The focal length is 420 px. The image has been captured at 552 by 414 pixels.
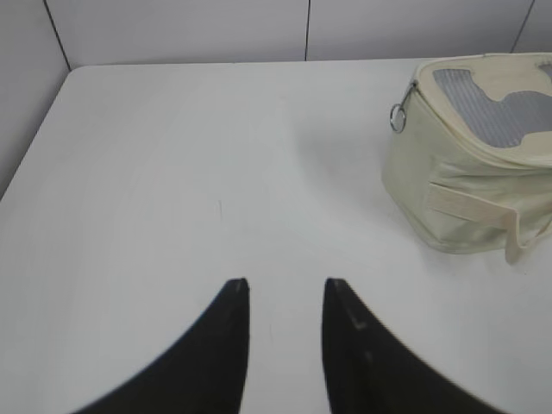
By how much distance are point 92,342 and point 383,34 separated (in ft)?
1.840

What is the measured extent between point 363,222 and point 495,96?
0.527 feet

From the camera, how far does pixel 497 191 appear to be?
0.330m

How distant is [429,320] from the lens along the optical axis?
353 millimetres

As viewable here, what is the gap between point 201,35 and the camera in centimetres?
60.0

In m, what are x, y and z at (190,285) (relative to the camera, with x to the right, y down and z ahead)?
(-0.075, 0.077, 0.361)

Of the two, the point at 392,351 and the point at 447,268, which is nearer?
the point at 392,351

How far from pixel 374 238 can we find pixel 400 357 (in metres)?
0.339

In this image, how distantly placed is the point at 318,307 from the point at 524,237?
0.660 feet

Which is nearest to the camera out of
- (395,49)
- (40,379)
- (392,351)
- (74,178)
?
(392,351)

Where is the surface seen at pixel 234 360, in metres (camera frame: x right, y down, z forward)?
(-0.010, 0.035, 0.091)

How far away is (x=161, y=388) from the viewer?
0.068 m

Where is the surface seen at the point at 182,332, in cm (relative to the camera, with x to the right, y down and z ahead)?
(-7.5, 10.7, 33.2)

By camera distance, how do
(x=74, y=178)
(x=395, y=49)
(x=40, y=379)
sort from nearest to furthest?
(x=40, y=379)
(x=74, y=178)
(x=395, y=49)

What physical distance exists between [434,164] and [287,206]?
15.3cm

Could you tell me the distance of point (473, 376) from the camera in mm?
323

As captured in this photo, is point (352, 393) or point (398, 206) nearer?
point (352, 393)

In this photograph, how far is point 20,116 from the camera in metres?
0.494

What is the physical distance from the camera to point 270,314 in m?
0.347

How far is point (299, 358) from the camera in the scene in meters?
0.323

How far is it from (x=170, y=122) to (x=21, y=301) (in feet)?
0.845

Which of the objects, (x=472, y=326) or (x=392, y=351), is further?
(x=472, y=326)

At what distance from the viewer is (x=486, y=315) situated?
360 mm
